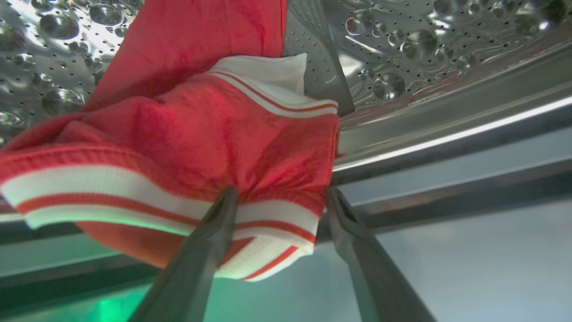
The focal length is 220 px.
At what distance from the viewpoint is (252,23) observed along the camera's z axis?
20.1 centimetres

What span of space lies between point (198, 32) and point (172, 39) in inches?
0.95

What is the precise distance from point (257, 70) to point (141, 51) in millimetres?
103

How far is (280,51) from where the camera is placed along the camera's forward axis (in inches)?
7.96

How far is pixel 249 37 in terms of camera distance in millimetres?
203

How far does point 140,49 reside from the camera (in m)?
0.18

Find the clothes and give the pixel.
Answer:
[201,134]

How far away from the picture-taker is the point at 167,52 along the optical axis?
19.2 cm

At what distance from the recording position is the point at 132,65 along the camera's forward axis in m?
0.18

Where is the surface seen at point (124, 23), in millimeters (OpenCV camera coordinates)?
(-148, -136, 193)

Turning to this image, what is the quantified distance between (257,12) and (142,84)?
0.12 metres

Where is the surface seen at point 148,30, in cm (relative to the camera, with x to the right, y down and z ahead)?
(-12.1, -12.4, 18.7)

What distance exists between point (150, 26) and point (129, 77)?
0.05 meters

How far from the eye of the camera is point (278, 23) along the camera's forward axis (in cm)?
19.7

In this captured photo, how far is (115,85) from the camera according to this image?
17.3cm
